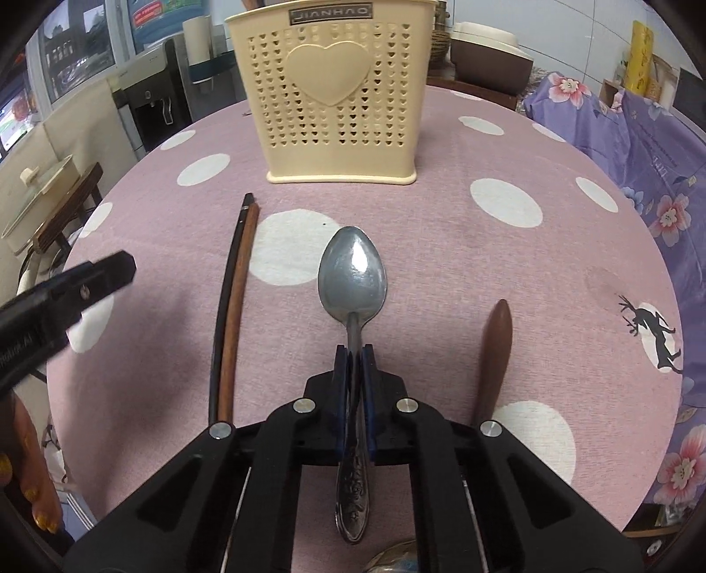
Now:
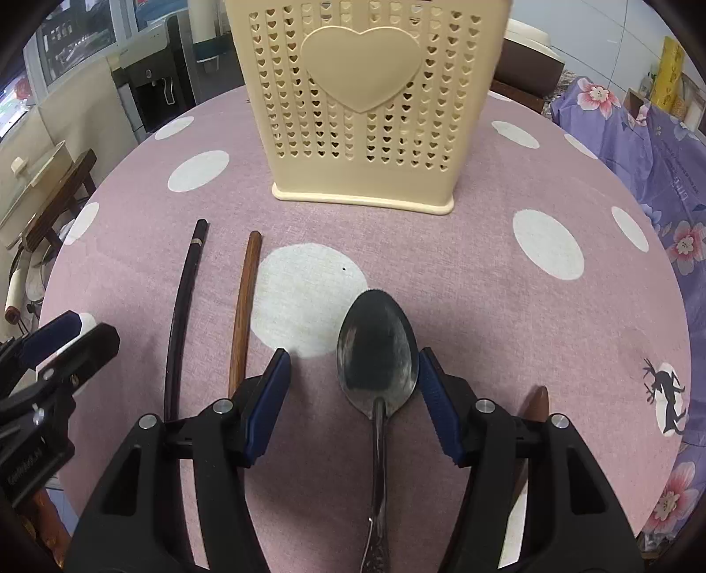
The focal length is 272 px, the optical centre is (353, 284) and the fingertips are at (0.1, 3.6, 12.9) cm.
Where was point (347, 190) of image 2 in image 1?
[327, 170]
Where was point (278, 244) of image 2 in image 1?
[272, 212]
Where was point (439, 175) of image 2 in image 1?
[398, 150]
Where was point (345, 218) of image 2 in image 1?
[325, 191]
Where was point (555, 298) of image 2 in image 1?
[512, 240]
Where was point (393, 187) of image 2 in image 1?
[363, 164]
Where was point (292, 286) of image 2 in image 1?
[283, 237]
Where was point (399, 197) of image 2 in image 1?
[368, 172]
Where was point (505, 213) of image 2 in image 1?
[463, 181]
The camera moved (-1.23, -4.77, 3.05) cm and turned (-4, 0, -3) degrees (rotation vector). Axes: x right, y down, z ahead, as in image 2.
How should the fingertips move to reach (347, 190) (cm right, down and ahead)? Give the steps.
Same point in image 1: (327, 170)
Lens distortion: too large to triangulate
Estimated depth ~ 17.5 cm
Right of the camera ~ -0.4 cm
Down from the camera ~ -6.3 cm
From the fingertips = (right, down, depth) - fingertips = (-0.4, -6.3, 17.5) - (0.1, 3.6, 12.9) = (-0.5, -9.9, 4.6) cm
Between the fingers? no
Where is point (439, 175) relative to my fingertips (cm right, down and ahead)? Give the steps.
Same point in image 1: (398, 150)
Lens distortion: too large to triangulate
Estimated depth ~ 15.2 cm
Right of the camera ~ 5.3 cm
Down from the camera ~ -6.7 cm
From the fingertips = (right, down, depth) - fingertips = (5.3, -6.7, 15.2) - (0.1, 3.6, 12.9) = (5.2, -10.3, 2.3) cm
Between the fingers? no
